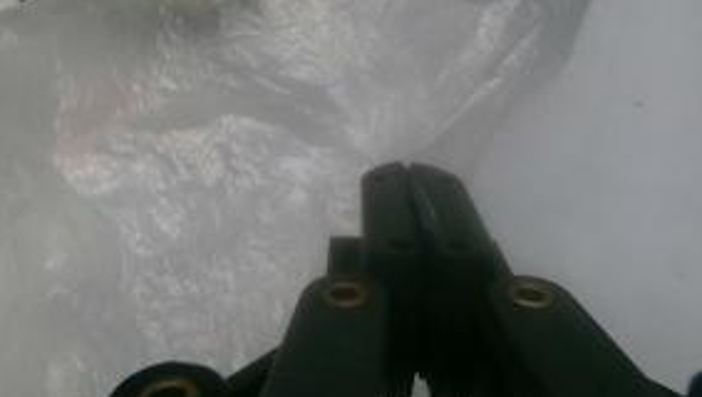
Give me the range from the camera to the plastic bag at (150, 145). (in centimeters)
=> 16.6 cm
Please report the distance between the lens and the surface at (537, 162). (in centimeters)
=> 15.1 cm
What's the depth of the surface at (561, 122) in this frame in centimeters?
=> 15.8 cm
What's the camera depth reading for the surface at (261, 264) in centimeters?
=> 13.0 cm
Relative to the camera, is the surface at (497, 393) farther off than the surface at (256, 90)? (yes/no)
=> No
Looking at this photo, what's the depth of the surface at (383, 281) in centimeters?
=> 8.0 cm
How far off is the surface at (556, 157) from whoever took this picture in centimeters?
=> 15.1 cm
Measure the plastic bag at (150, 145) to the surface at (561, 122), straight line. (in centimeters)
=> 12.4 cm
